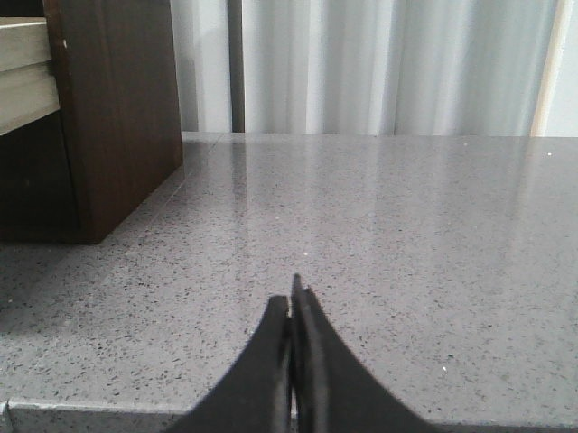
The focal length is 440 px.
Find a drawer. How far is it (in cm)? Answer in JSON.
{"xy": [29, 95], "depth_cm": 30.2}
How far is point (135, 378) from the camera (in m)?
0.24
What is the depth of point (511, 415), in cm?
21.8
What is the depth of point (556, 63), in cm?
72.4
